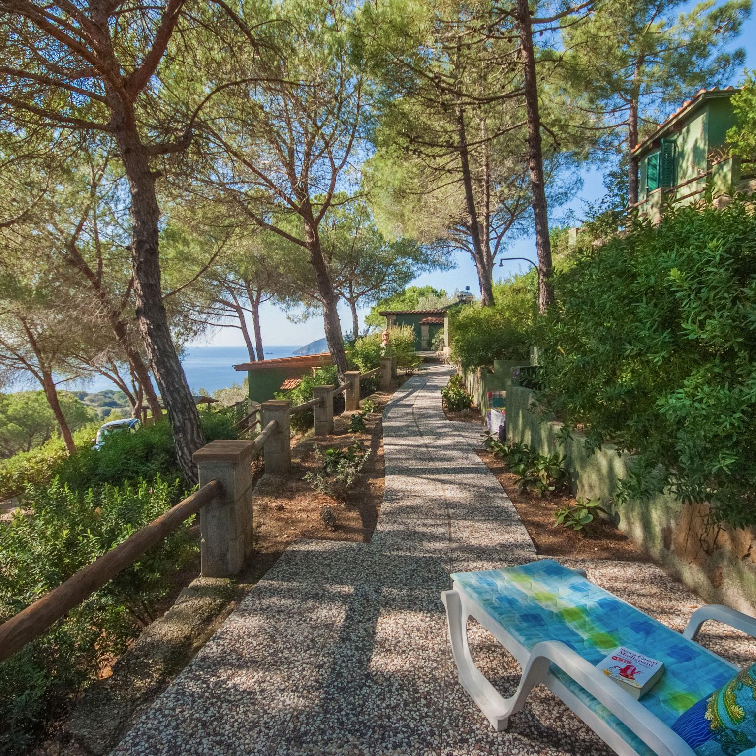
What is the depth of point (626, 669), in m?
1.660
